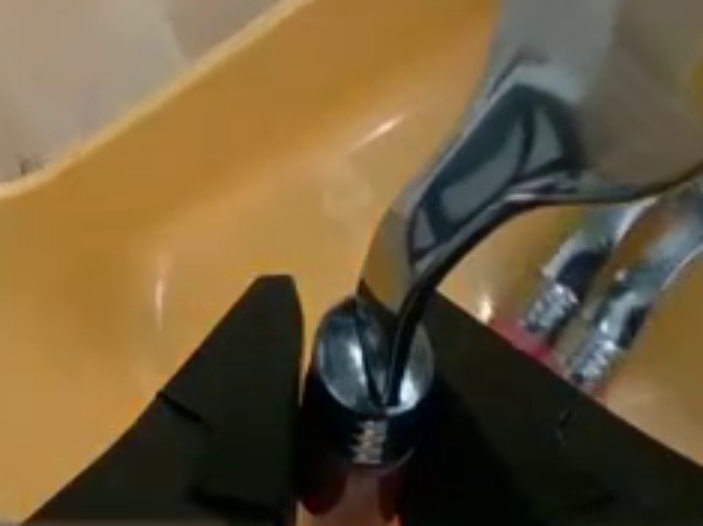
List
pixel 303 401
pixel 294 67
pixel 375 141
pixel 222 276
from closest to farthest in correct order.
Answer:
1. pixel 303 401
2. pixel 294 67
3. pixel 375 141
4. pixel 222 276

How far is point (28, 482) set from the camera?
0.188m

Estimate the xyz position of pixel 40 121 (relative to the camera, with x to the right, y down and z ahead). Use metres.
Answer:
(-0.075, -0.034, 0.229)

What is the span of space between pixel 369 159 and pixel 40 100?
0.092 meters

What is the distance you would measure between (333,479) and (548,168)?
34mm

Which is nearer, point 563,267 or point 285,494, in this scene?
point 285,494

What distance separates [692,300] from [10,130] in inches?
6.24

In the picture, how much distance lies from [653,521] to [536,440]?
0.038 ft

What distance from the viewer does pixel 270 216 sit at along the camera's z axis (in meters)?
0.196

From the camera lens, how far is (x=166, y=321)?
211mm

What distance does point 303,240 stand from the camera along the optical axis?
19.4 cm

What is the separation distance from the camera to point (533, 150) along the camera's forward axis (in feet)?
0.251

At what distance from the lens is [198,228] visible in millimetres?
202

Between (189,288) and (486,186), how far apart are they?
0.137 meters

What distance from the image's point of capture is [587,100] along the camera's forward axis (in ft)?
0.243

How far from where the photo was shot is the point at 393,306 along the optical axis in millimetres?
85

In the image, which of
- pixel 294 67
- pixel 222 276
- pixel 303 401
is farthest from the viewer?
pixel 222 276

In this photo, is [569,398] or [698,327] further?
[698,327]

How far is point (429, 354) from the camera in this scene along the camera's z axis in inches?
3.50

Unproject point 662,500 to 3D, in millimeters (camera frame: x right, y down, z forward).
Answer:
(20, 15, 66)

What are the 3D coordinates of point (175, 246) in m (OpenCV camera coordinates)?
(-0.037, -0.004, 0.205)

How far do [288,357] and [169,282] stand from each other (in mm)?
127

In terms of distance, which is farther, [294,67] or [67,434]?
[67,434]
